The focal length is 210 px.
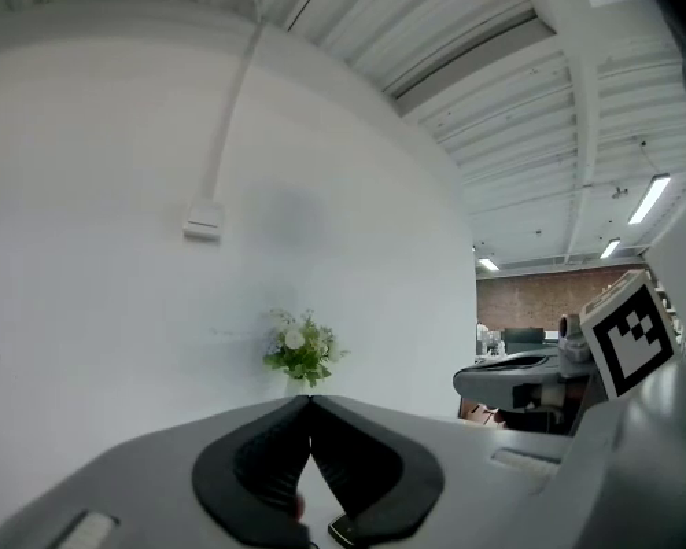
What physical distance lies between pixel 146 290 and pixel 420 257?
1.101 m

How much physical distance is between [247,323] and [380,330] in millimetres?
506

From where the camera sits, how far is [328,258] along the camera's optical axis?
2.169 feet

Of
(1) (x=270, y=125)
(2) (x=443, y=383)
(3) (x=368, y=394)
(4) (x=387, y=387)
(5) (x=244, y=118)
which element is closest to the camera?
(5) (x=244, y=118)

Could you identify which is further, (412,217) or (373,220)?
(412,217)

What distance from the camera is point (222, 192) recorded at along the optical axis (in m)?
0.468

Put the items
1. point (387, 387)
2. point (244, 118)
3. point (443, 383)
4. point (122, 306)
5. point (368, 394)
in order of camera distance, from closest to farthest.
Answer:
point (122, 306) → point (244, 118) → point (368, 394) → point (387, 387) → point (443, 383)

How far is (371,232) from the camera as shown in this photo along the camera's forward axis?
0.820m

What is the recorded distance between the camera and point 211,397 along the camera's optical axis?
0.373 meters

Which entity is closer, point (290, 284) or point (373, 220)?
point (290, 284)

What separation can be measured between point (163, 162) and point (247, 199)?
0.793 feet

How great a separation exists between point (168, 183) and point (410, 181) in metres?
1.129

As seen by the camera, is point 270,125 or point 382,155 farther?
point 382,155

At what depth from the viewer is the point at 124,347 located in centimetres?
26.9

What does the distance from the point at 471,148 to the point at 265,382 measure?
238.7cm

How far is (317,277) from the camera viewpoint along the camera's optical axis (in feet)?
2.041

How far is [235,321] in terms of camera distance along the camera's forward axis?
44.5 cm

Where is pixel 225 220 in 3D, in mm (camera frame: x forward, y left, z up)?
(464, 290, 144)

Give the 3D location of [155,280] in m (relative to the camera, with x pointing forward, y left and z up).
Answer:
(0.339, 0.403, -0.004)

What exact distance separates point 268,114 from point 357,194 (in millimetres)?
433

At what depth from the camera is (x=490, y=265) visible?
15.093 feet

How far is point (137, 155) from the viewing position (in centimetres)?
32.7

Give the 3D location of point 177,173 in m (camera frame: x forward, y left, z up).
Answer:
(0.394, 0.397, 0.267)
